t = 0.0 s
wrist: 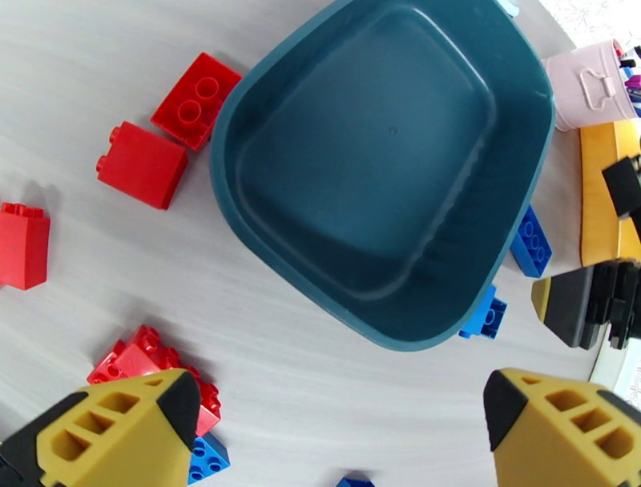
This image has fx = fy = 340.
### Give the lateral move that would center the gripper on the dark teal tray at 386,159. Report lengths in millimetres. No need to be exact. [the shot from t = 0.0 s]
right: 36 mm

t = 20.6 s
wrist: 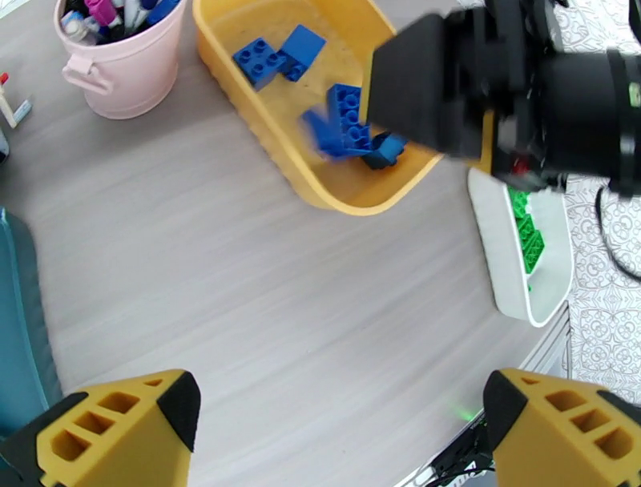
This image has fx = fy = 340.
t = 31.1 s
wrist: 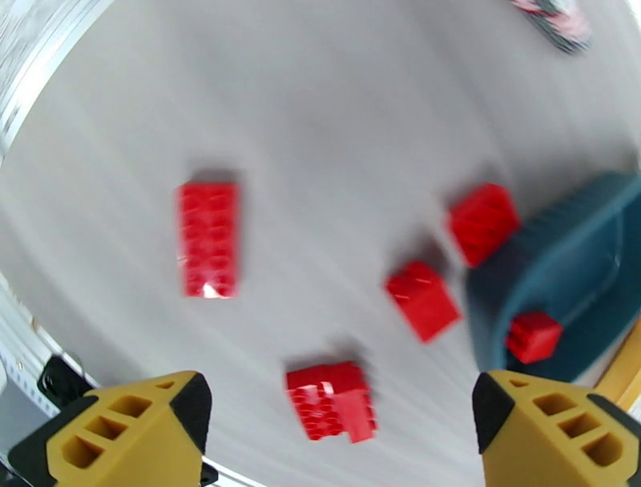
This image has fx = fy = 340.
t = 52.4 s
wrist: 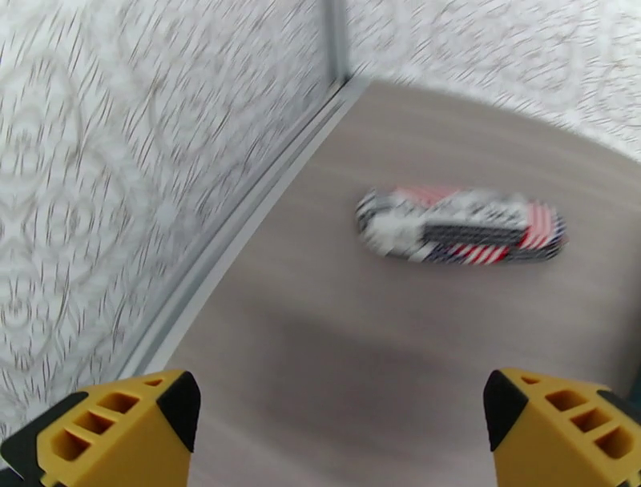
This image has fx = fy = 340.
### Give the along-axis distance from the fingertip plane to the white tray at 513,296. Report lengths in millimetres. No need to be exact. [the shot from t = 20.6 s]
228 mm

